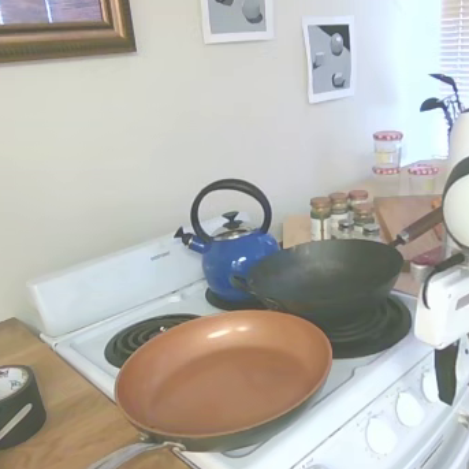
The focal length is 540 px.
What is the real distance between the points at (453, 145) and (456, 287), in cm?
15.6
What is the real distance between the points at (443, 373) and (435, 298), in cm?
12.5
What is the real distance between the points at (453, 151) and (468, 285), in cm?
15.0
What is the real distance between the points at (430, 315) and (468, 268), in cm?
7.1
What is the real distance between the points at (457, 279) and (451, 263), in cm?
1.9
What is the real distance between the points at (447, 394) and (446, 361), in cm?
5.1
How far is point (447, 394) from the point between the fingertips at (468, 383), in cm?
4.9
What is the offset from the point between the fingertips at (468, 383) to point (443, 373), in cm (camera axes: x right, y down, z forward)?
-4.5, -2.2, -4.1
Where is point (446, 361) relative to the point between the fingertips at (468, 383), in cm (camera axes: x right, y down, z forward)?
-4.5, -3.9, -5.4
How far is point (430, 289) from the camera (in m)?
0.581
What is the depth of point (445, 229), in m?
0.622
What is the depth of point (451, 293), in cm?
58.3
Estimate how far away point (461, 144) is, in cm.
57.2
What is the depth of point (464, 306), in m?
0.607
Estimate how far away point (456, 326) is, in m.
0.605
